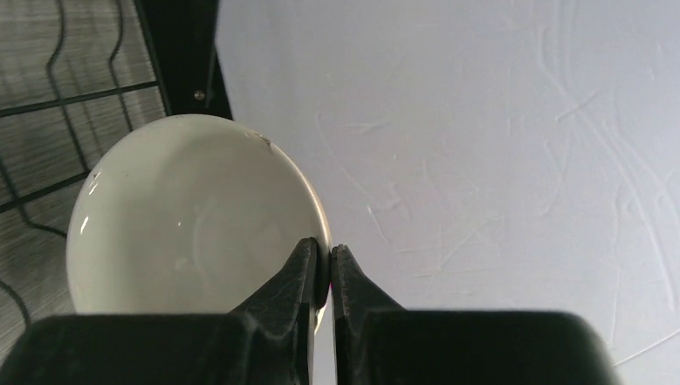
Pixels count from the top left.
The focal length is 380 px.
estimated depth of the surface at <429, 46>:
26.0 centimeters
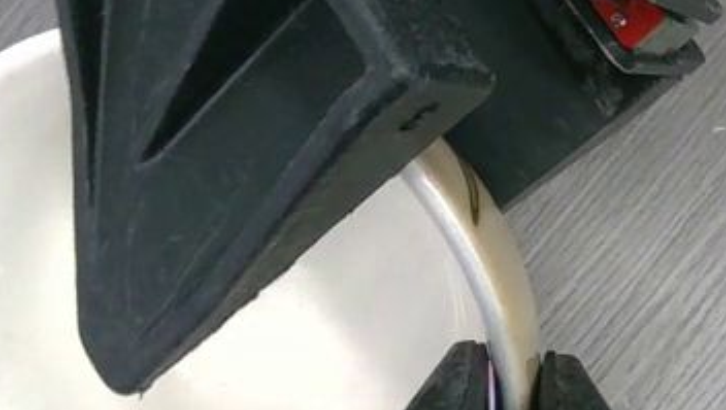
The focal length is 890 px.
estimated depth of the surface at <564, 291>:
27.1 centimeters
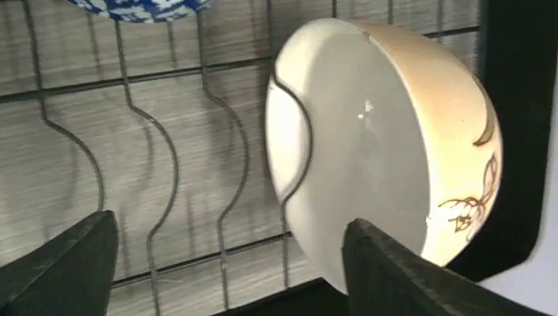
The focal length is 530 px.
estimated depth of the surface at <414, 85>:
18.3 centimeters
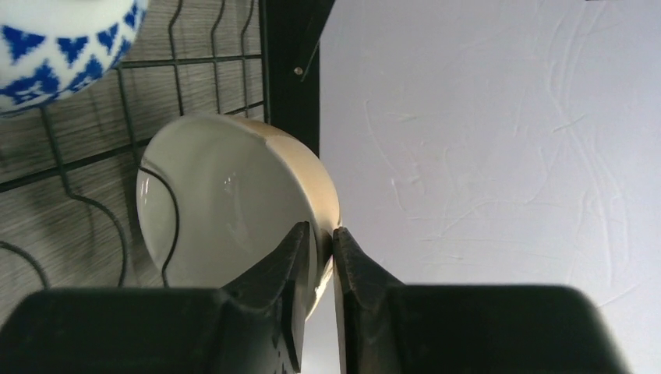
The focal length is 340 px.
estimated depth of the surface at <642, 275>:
32.7 centimeters
